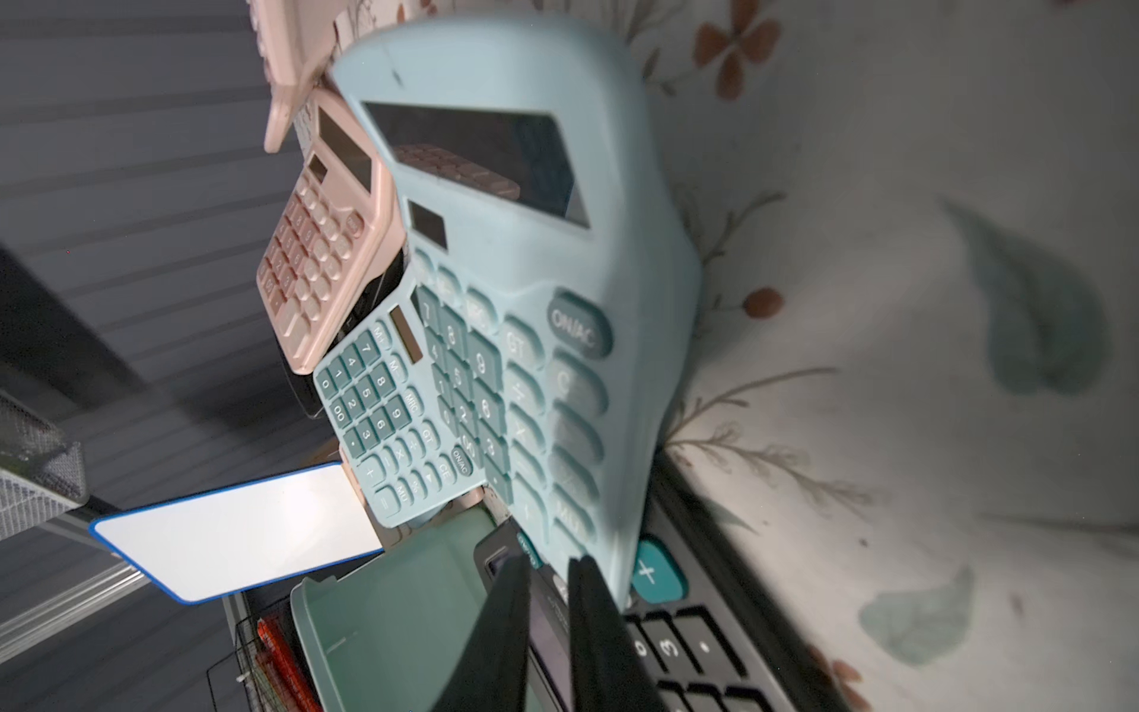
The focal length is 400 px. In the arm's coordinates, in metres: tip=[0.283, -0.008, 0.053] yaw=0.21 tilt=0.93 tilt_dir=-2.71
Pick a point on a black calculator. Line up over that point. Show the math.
Black calculator: pixel (721, 651)
Where the gripper would land: (626, 517)
Error right in the picture ≈ 0.031 m
Error up in the picture ≈ -0.030 m
Picture right, in the arm's axes = (cos(yaw), sin(yaw)) = (cos(0.21), sin(0.21)) = (0.978, 0.208)
Picture up, in the arm's axes = (-sin(yaw), cos(yaw)) = (-0.208, 0.978)
Move = error right × picture right + error up × picture up = 0.031 × (0.978, 0.208) + (-0.030) × (-0.208, 0.978) = (0.037, -0.023) m
Goal = tip + move = (0.283, -0.008) + (0.037, -0.023) = (0.320, -0.031) m
Length of the move = √(0.037² + (-0.023)²) = 0.044 m
Already lined up (within 0.02 m)? 0.044 ≥ 0.02, so no
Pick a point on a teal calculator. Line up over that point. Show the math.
Teal calculator: pixel (504, 379)
Where the gripper would land: (626, 517)
Error right in the picture ≈ -0.046 m
Error up in the picture ≈ 0.018 m
Picture right, in the arm's axes = (cos(yaw), sin(yaw)) = (cos(0.21), sin(0.21)) = (0.978, 0.208)
Picture up, in the arm's axes = (-sin(yaw), cos(yaw)) = (-0.208, 0.978)
Move = error right × picture right + error up × picture up = -0.046 × (0.978, 0.208) + 0.018 × (-0.208, 0.978) = (-0.049, 0.008) m
Goal = tip + move = (0.283, -0.008) + (-0.049, 0.008) = (0.234, 0.000) m
Length of the move = √((-0.049)² + 0.008²) = 0.050 m
Already lined up (within 0.02 m)? 0.050 ≥ 0.02, so no
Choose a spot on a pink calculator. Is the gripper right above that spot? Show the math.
Pink calculator: pixel (338, 235)
Where the gripper would land: (626, 517)
Error right in the picture ≈ -0.233 m
Error up in the picture ≈ 0.002 m
Picture right, in the arm's axes = (cos(yaw), sin(yaw)) = (cos(0.21), sin(0.21)) = (0.978, 0.208)
Picture up, in the arm's axes = (-sin(yaw), cos(yaw)) = (-0.208, 0.978)
Move = error right × picture right + error up × picture up = -0.233 × (0.978, 0.208) + 0.002 × (-0.208, 0.978) = (-0.228, -0.047) m
Goal = tip + move = (0.283, -0.008) + (-0.228, -0.047) = (0.055, -0.055) m
Length of the move = √((-0.228)² + (-0.047)²) = 0.233 m
Lined up (within 0.02 m)? 0.233 ≥ 0.02, so no
